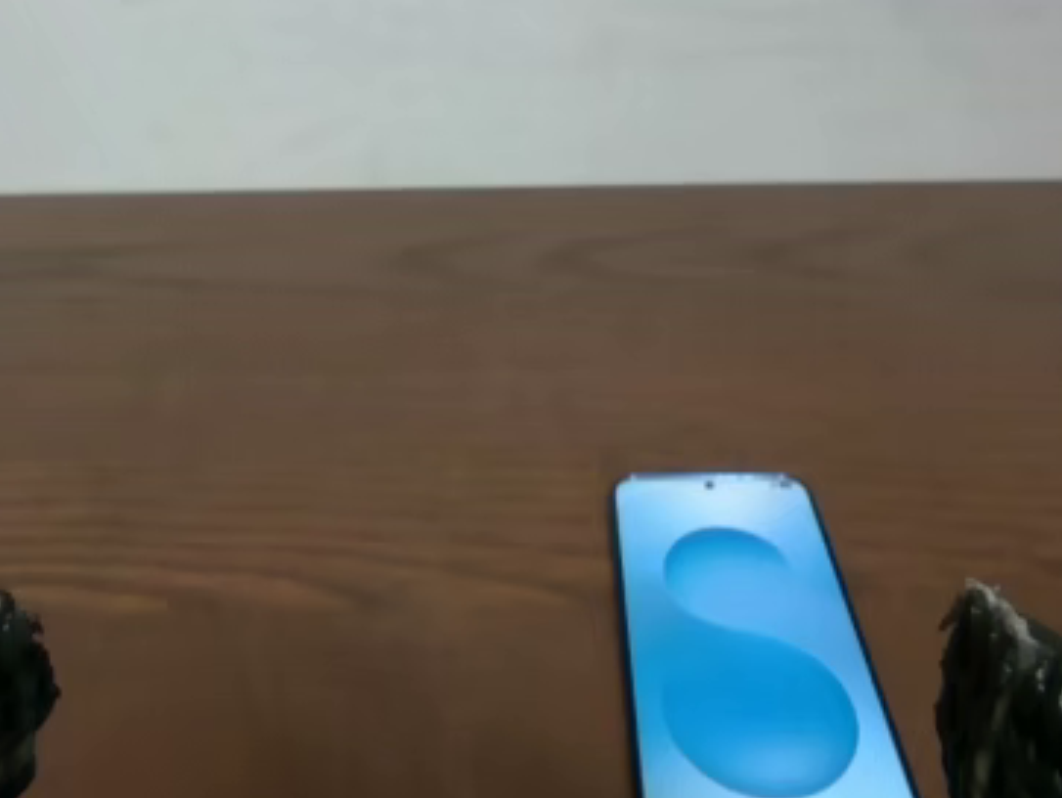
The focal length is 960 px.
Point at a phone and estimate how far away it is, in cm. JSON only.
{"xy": [767, 746], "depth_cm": 27.1}
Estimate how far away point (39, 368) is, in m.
0.447
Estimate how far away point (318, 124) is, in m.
0.601
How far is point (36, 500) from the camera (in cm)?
36.9
